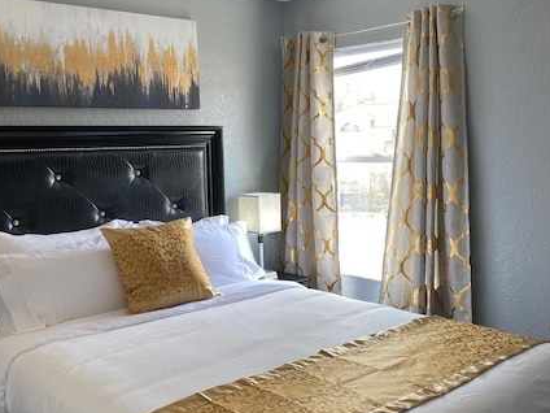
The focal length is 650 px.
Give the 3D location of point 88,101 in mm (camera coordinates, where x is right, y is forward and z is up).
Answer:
(-984, 3422, 552)

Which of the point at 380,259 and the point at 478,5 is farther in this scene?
the point at 380,259

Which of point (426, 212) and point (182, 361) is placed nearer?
point (182, 361)

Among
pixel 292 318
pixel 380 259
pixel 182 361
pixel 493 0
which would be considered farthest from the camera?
pixel 380 259

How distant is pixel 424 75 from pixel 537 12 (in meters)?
0.61

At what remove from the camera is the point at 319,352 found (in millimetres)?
2399

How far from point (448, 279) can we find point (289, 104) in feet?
5.17

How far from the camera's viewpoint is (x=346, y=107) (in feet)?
14.0

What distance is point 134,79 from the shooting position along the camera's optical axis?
361cm

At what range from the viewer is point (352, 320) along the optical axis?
2.83 metres

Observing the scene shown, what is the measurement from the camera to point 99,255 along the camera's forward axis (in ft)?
9.84

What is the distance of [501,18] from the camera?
3353 millimetres

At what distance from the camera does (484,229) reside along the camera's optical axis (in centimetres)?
350

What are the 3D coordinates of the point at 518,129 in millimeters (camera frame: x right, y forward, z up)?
(1211, 3335, 384)

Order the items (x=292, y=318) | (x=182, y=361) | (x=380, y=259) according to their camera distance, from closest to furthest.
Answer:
1. (x=182, y=361)
2. (x=292, y=318)
3. (x=380, y=259)

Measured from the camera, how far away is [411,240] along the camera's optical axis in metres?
3.65

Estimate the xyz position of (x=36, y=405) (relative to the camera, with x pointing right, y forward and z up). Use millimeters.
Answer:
(-835, 2241, -698)

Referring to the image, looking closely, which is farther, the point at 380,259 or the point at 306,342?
the point at 380,259

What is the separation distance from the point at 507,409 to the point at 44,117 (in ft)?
8.25

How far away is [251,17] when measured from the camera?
422cm

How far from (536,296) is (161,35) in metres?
2.45

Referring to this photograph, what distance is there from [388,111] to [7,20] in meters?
2.19

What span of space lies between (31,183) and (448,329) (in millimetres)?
2044
